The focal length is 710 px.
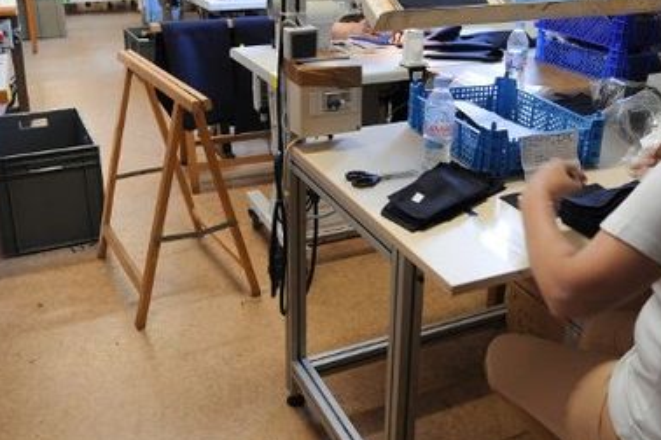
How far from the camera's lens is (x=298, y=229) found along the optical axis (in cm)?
188

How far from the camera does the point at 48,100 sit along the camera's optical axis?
15.8ft

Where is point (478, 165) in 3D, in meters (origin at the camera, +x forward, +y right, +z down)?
(1.63, 0.34, -0.13)

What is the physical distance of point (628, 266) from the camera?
0.97 m

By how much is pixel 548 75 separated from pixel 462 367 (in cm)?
98

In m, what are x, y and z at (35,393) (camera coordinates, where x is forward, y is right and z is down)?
(2.14, -0.86, 0.51)

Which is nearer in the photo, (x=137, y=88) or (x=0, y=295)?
(x=0, y=295)

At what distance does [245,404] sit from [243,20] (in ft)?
6.06

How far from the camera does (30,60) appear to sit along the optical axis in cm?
584

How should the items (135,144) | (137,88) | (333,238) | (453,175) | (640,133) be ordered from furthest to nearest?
(137,88) > (135,144) > (333,238) > (640,133) > (453,175)

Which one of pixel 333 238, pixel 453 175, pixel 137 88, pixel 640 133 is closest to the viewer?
pixel 453 175

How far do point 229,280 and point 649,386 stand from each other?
5.98 feet

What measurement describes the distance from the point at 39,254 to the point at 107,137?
1416 millimetres

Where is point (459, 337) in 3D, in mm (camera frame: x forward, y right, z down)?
(2384, 427, 390)

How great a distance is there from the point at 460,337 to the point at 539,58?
3.31 feet

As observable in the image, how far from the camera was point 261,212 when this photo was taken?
306cm

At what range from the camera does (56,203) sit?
287cm

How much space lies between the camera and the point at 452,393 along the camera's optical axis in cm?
215

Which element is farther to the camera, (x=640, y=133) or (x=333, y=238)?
(x=333, y=238)

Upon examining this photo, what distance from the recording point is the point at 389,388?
1504 millimetres

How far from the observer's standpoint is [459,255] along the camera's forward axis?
4.25 feet

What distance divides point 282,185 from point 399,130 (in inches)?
14.0

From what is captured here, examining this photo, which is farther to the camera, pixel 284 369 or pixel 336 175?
pixel 284 369
